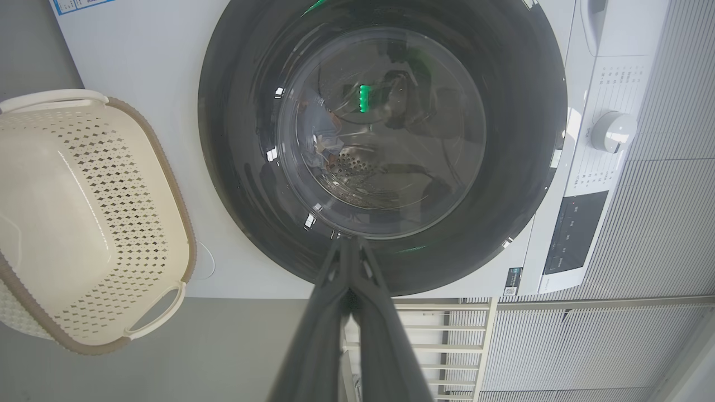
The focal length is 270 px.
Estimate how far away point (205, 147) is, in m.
0.387
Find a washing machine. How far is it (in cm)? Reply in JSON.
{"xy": [400, 123], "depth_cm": 40.1}
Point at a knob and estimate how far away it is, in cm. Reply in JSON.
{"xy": [616, 124], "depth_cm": 37.0}
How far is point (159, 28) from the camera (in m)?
0.355
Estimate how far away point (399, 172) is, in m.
0.427
